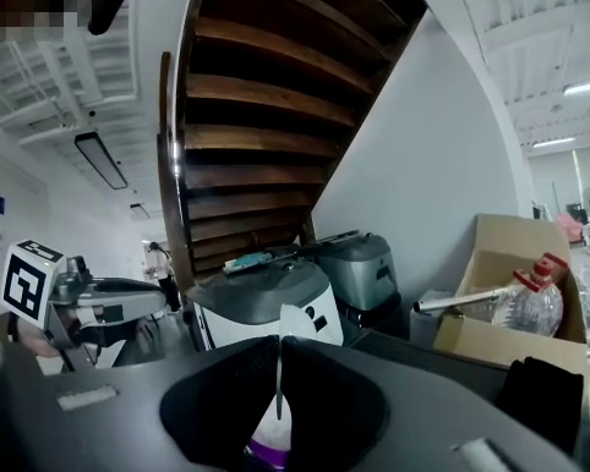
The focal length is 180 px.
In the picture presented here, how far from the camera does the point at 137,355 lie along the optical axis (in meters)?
1.698

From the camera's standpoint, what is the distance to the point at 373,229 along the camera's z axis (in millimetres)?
1432

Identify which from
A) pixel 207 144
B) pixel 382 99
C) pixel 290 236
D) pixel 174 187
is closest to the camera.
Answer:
pixel 207 144

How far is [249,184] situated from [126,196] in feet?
10.083

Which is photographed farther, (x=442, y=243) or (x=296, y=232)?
(x=296, y=232)

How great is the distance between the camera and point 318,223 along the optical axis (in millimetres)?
1910

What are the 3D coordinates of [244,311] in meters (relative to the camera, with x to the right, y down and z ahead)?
(-0.151, 0.226, 0.515)

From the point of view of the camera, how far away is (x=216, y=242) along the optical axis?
5.534 feet

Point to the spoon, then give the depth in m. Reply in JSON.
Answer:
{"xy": [288, 322], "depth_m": 0.121}

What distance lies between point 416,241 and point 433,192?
1.143ft

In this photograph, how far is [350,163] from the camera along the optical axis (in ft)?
4.787

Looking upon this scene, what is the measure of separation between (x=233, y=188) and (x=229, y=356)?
4.467ft

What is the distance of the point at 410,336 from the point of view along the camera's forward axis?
0.839m

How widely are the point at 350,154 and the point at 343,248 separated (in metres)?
0.857

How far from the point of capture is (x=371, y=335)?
0.513 meters

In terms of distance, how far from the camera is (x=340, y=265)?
1030 mm

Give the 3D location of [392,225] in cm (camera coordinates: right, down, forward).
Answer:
(72.6, -8.2, 130.4)

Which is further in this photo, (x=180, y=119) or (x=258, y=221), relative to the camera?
(x=258, y=221)
